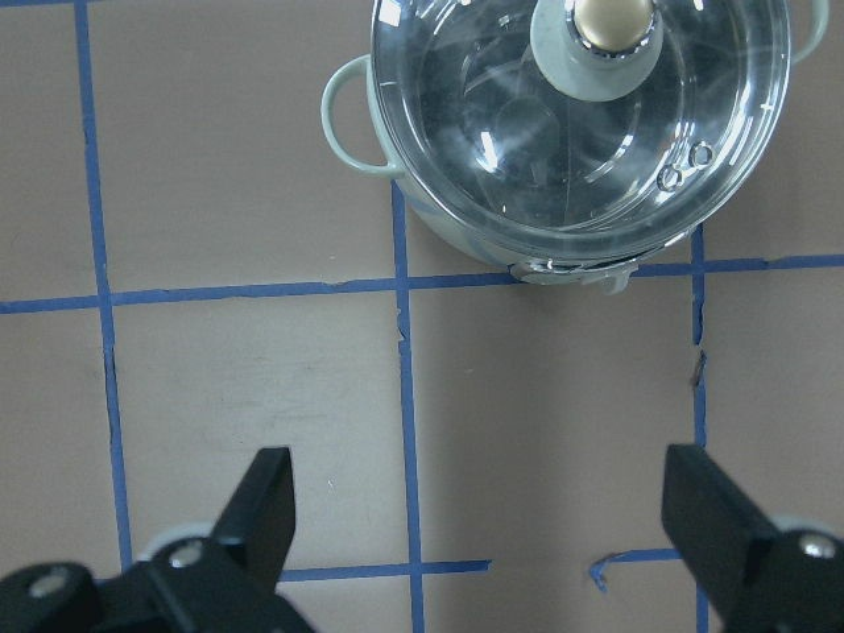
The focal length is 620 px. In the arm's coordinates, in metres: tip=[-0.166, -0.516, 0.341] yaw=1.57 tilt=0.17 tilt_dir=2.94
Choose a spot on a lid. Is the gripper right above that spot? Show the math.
Lid: pixel (570, 178)
Going straight down, the gripper lands at: (443, 345)
Error right in the image ~ 0.088 m
Error up in the image ~ 0.120 m
Image right, in the arm's axes = (cos(yaw), sin(yaw)) = (cos(1.57), sin(1.57)) = (0.001, 1.000)
Image up, in the arm's axes = (-sin(yaw), cos(yaw)) = (-1.000, 0.001)
Move = error right * image right + error up * image up = 0.088 * (0.001, 1.000) + 0.120 * (-1.000, 0.001) = (-0.120, 0.088) m
Goal = tip + move = (-0.166, -0.516) + (-0.120, 0.088) = (-0.286, -0.428) m
Length of the move = sqrt((-0.120)**2 + 0.088**2) = 0.149 m
Lined up (within 0.02 m)? 0.149 >= 0.02, so no
